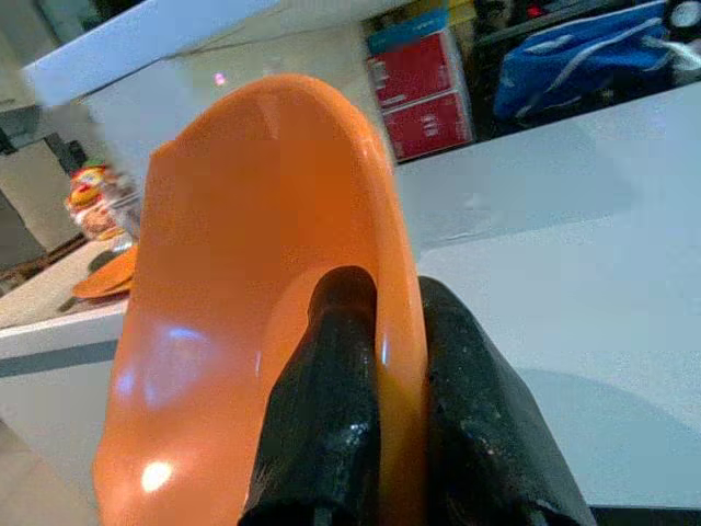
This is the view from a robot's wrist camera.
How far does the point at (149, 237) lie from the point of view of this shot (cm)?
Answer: 19.7
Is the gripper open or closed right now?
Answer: It is closed on the edge of an orange object.
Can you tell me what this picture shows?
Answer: A pair of black gripper fingers holds a shiny orange plastic object by its edge, with white surfaces and some household clutter behind it.
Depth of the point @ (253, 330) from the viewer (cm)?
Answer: 19.7
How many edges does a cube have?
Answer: A cube has twelve edges.
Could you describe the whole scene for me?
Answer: Two black fingers pinch the rim of a glossy, curved orange object that fills much of the view. Behind it are white surfaces, with something red and a bundle of blue material near the top right. On the left, another orange item and some colorful things sit on a counter, and the whole view is tilted.
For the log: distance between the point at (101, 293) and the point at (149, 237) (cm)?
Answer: 42.9
